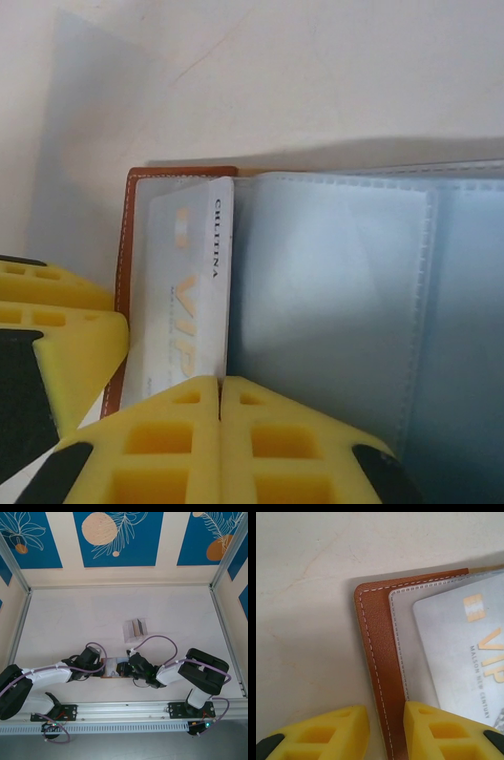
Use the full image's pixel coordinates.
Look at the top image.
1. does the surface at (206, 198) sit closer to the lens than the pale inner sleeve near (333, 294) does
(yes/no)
no
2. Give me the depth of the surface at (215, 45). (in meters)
0.133
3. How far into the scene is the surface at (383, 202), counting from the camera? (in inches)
3.3
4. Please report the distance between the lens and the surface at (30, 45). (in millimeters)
269
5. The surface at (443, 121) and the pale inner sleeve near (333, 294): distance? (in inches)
1.6
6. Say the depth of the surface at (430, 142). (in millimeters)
85
